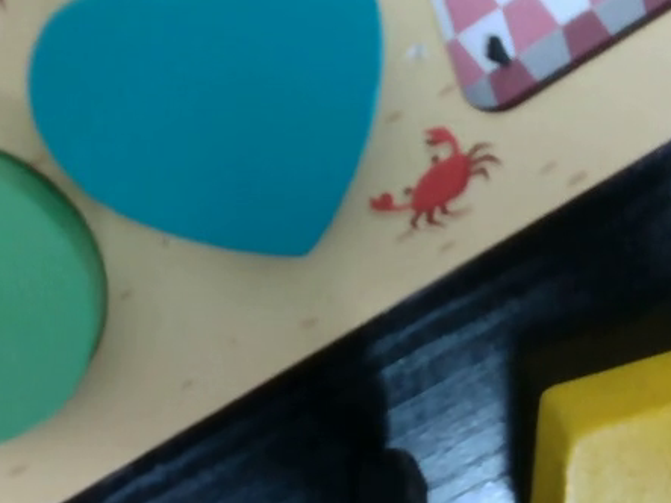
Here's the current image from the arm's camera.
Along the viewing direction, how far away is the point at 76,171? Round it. approximately 4 inches
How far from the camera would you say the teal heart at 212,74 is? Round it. approximately 4 inches
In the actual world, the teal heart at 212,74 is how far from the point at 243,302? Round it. approximately 1 inch
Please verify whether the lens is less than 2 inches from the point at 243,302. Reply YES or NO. NO
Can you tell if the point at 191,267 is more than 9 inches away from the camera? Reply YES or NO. NO
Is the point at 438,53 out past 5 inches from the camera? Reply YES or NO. NO
